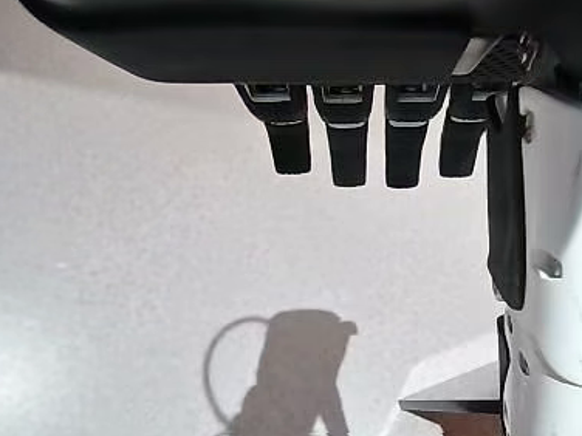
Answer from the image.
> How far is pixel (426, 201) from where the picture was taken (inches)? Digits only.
27.1
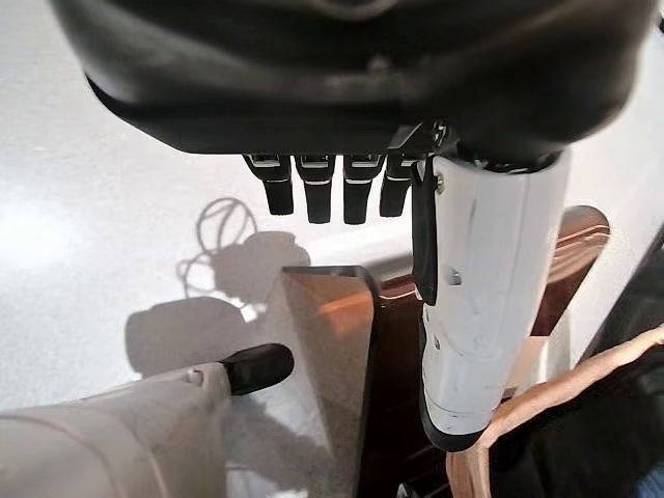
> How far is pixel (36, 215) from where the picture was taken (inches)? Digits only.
19.9
